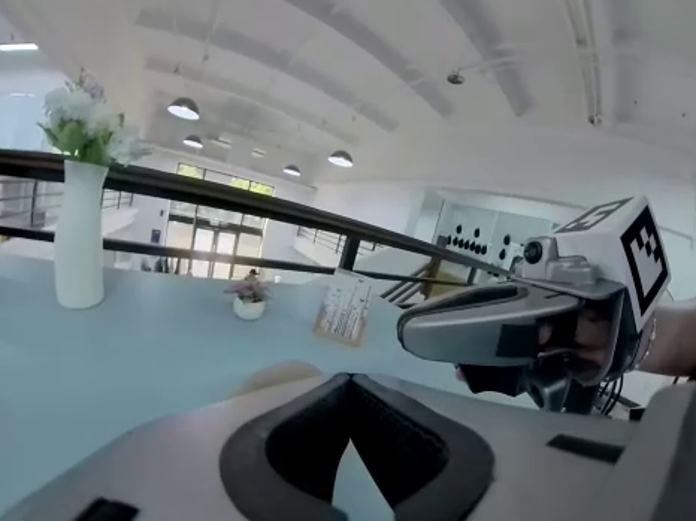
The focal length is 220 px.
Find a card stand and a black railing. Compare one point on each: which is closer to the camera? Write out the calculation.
Card stand: pixel (350, 309), depth ≈ 46.4 cm
Black railing: pixel (244, 202), depth ≈ 65.1 cm
Depths: 46.4 < 65.1
Closer: card stand
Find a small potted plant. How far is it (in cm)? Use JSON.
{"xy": [250, 302], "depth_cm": 40.2}
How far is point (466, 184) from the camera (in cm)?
371.1
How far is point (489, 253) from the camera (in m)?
4.636
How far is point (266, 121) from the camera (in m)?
4.841
